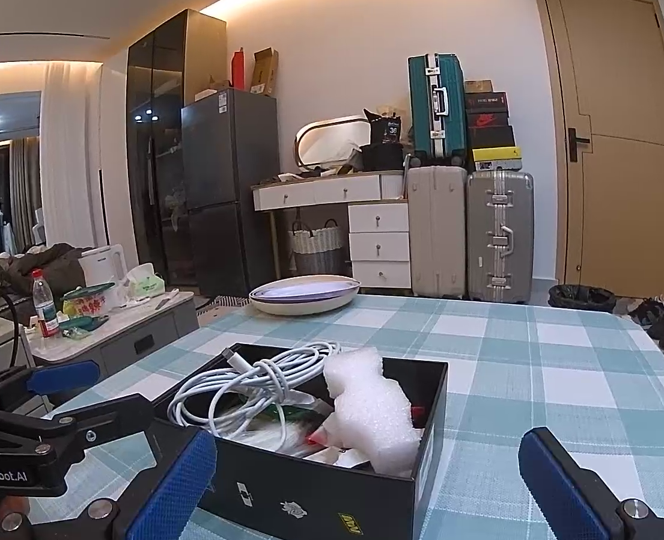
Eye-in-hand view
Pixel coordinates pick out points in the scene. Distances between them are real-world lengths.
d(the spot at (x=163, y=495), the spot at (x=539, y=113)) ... 8.0 feet
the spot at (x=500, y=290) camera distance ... 5.7 feet
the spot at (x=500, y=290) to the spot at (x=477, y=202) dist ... 1.5 feet
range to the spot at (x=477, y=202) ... 5.7 feet
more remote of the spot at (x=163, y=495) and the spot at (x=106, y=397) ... The spot at (x=106, y=397)
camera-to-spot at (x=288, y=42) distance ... 8.1 feet
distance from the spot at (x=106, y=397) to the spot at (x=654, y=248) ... 8.7 feet
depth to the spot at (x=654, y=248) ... 5.5 feet
